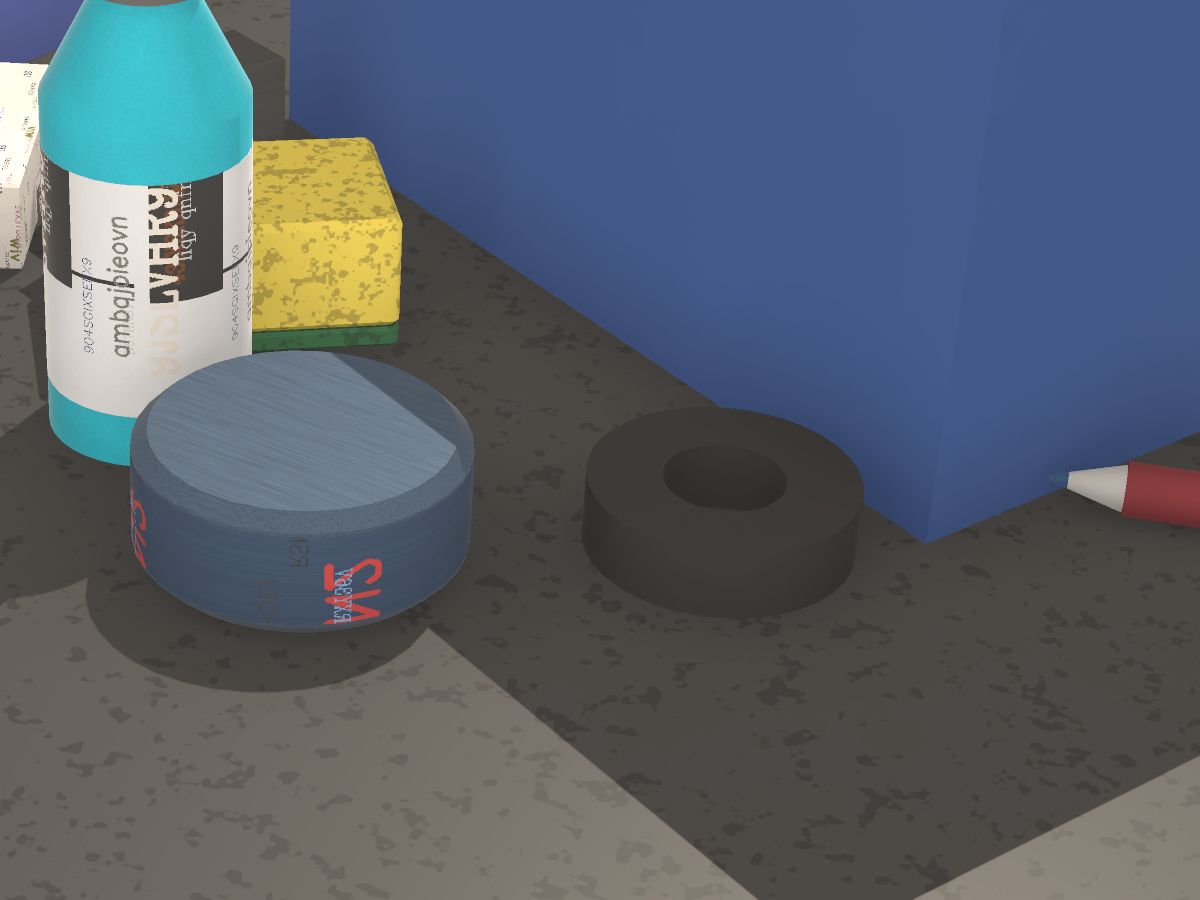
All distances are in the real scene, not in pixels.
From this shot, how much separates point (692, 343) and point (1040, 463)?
105 mm

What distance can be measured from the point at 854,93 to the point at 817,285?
0.057 metres

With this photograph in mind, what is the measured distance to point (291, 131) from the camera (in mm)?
962

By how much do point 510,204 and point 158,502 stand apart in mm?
204

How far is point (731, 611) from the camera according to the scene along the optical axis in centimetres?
73.9

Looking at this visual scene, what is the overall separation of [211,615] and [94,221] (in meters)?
0.105

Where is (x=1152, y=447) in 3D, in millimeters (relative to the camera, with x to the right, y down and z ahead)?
(153, -1, 823)

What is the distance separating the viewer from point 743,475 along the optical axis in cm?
77.8

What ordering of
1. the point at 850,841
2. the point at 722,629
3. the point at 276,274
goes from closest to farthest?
the point at 850,841 → the point at 722,629 → the point at 276,274

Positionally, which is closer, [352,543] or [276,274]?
[352,543]

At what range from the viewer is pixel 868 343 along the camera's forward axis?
2.529 feet

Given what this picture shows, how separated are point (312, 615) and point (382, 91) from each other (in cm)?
25.5

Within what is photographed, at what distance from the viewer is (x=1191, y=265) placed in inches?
31.31

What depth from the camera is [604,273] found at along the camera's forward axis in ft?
2.805

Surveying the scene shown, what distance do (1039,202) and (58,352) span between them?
0.838 feet

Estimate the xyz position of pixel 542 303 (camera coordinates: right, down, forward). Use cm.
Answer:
(-1.7, -4.3, 87.4)

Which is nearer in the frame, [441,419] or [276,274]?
[441,419]

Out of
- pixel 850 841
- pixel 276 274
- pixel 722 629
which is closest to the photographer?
pixel 850 841

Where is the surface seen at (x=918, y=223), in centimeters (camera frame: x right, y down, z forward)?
(7.9, -5.6, 74.3)

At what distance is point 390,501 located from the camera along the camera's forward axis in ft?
2.336

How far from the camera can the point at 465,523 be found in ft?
2.429

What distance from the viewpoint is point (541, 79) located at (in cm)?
85.3

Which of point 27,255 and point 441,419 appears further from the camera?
point 27,255
